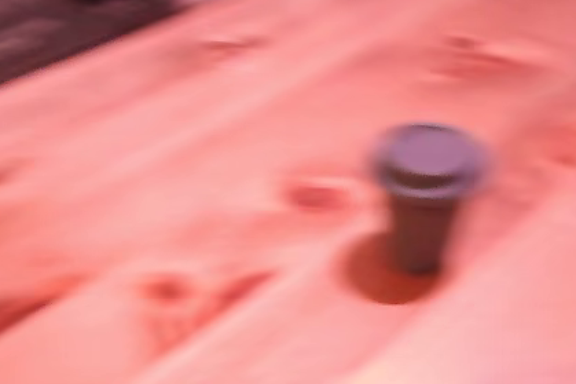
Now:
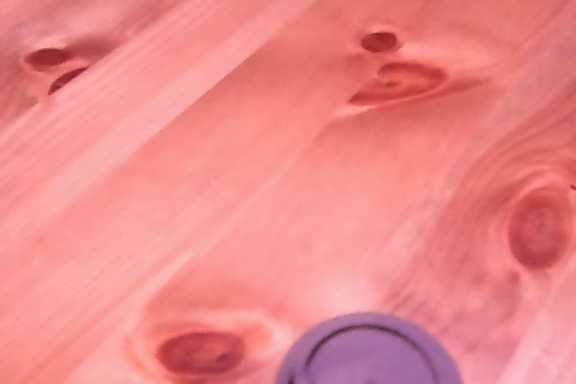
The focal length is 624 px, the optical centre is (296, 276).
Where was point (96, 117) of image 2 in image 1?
[250, 77]
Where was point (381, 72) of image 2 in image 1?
[460, 58]
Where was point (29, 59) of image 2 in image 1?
[204, 45]
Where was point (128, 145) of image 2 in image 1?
[271, 91]
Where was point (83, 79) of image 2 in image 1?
[242, 57]
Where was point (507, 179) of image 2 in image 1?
[551, 118]
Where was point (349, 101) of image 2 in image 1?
[433, 72]
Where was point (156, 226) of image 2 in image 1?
[287, 133]
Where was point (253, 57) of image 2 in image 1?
[365, 48]
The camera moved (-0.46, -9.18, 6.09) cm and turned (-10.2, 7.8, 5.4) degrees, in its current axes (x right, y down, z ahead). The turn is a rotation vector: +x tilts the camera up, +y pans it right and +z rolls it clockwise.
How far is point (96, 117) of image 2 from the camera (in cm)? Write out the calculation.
Match in image 1: (250, 77)
Lens distortion: small
Without the rotation = (250, 77) rotated by (10.2, -7.8, -5.4) degrees = (130, -50)
Parallax in y = -50 - 117 = -167 px
Pixels from centre = -50 - 276 = -326 px
Depth = (focal length · move down - pixels from centre · move ahead) / parallax = (624 · (-9.18) - (-326) · 6.09) / (-167) = (-5728.32 - (-1985.34)) / (-167) = -3742.98 / (-167) = 22.4 cm
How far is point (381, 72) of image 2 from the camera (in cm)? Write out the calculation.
Match in image 1: (460, 58)
Lens distortion: small
Without the rotation = (460, 58) rotated by (10.2, -7.8, -5.4) degrees = (354, -81)
Parallax in y = -81 - 72 = -153 px
Pixels from centre = -81 - 276 = -357 px
Depth = (focal length · move down - pixels from centre · move ahead) / parallax = (624 · (-9.18) - (-357) · 6.09) / (-153) = (-5728.32 - (-2174.13)) / (-153) = -3554.19 / (-153) = 23.2 cm
